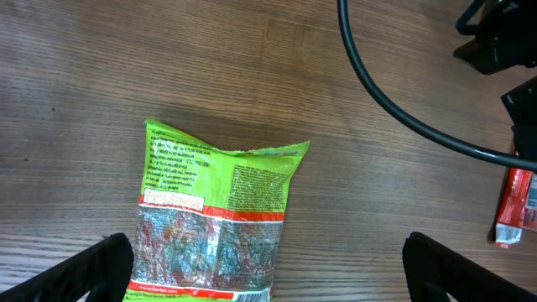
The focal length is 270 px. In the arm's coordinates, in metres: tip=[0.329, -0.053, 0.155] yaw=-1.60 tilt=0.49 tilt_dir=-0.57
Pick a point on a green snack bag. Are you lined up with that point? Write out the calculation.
Green snack bag: at (213, 198)
Going straight down, the gripper lands at: (224, 185)
Gap right in the picture ≈ -0.009 m
Gap up in the picture ≈ -0.011 m
Picture right, in the arm's axes = (cos(yaw), sin(yaw)) = (cos(-1.60), sin(-1.60)) = (-0.029, -1.000)
Picture up, in the arm's axes = (-sin(yaw), cos(yaw)) = (1.000, -0.029)
Move = gap right × picture right + gap up × picture up = -0.009 × (-0.029, -1.000) + (-0.011) × (1.000, -0.029) = (-0.011, 0.009) m
Goal = tip + move = (0.329, -0.053) + (-0.011, 0.009) = (0.318, -0.044) m
Distance to move = √((-0.011)² + 0.009²) = 0.014 m
Lined up (within 0.02 m)? 0.014 < 0.02, so yes
